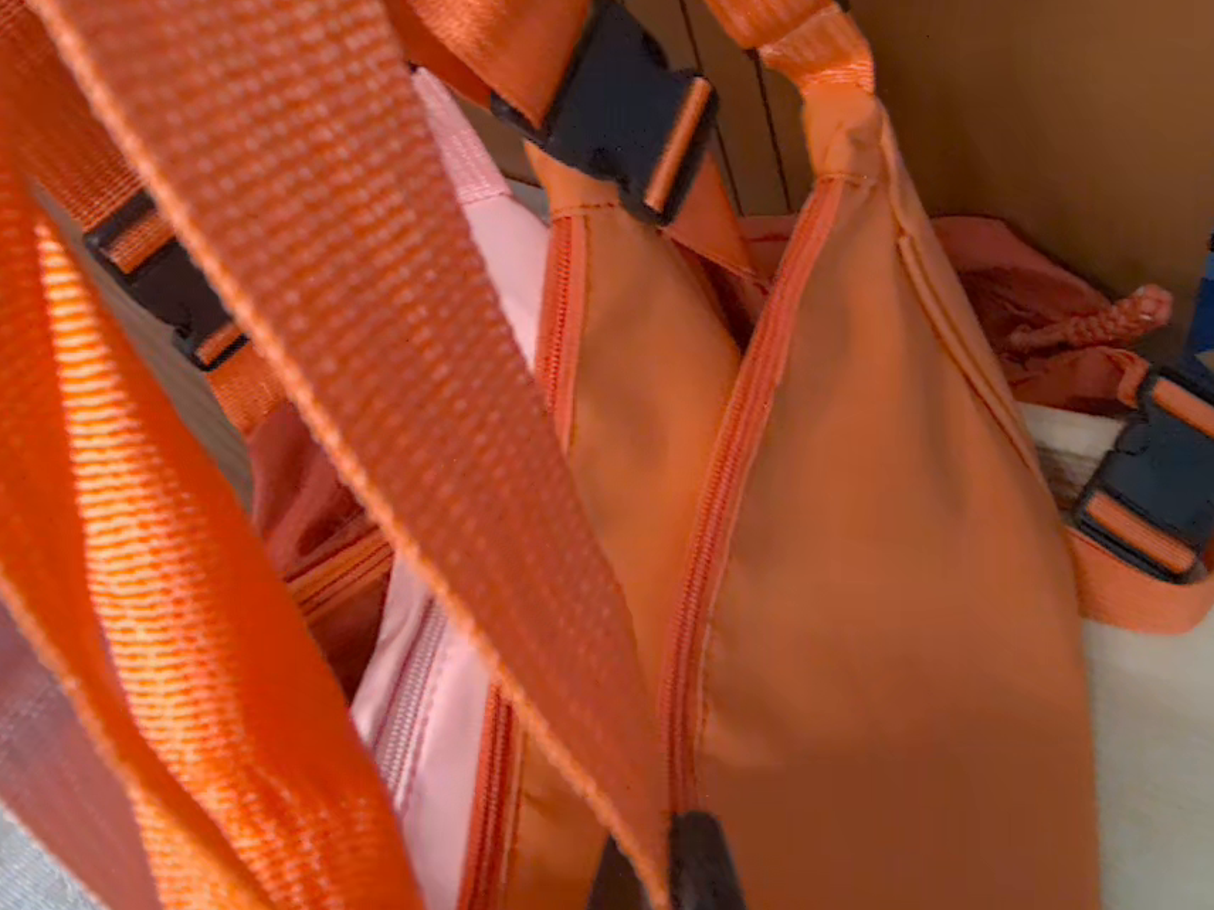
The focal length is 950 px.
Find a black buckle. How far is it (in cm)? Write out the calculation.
Location: (624, 128)
Opposite edges: (575, 169), (664, 55)
Span in pixels = sqrt((664 - 575)**2 + (169 - 55)**2) = 145 px
Real span ~ 3.8 cm
Distance = focal length * real span / span in pixels = 950 * 3.8 / 145 = 24.9 cm
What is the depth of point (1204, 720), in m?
0.336
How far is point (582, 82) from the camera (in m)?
0.246
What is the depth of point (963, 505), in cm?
29.5
